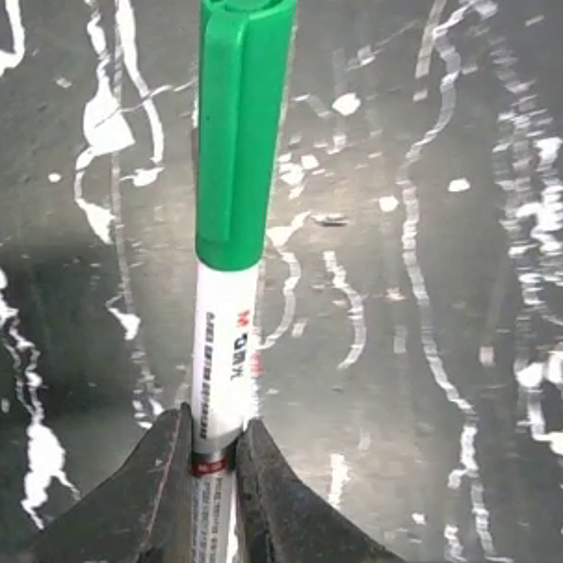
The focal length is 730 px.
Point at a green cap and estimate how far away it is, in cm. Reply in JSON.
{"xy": [246, 6], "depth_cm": 9.0}
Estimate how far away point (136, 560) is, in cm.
7.6
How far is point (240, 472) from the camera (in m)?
0.122
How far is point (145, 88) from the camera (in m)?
0.231
